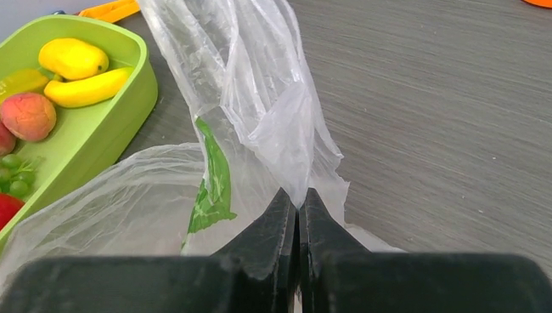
Is the bag at (231, 92) more in the foreground than the surface at (15, 305)? Return a boolean. It may not be in the frame, in which case answer "null". False
